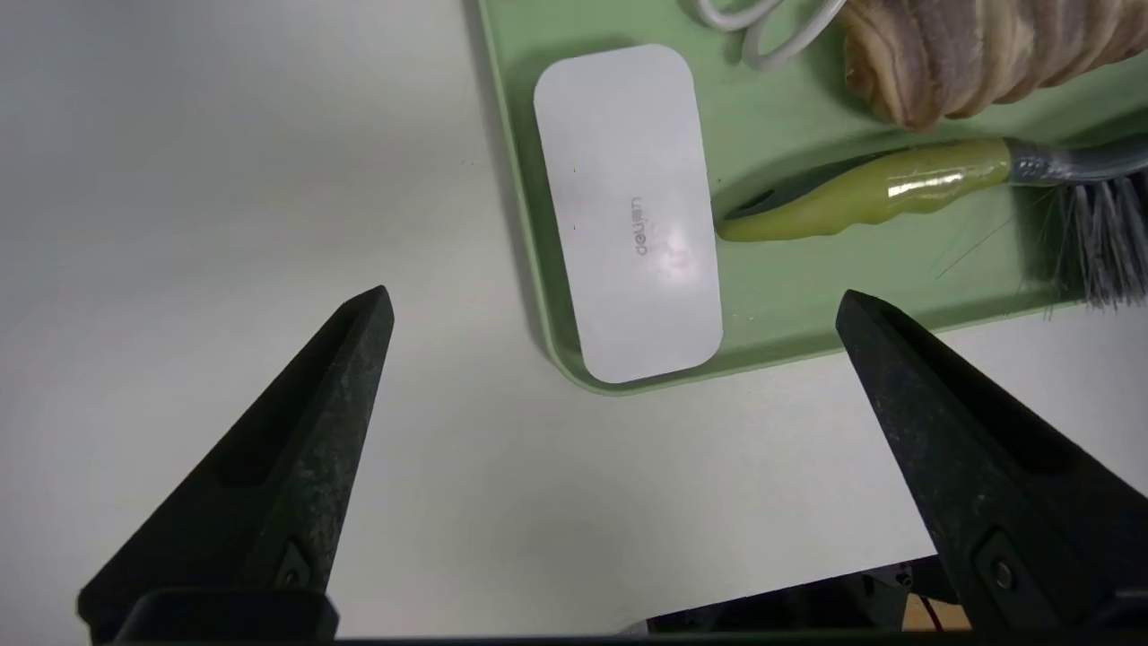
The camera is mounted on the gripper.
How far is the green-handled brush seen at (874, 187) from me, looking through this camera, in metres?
0.230 m

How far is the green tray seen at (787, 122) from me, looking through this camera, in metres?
0.247 m

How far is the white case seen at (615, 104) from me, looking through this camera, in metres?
0.214 m

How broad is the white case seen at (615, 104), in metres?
0.060 m

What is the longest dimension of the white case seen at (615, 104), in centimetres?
12.8 cm

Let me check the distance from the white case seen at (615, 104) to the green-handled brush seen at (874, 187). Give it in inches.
4.3 in

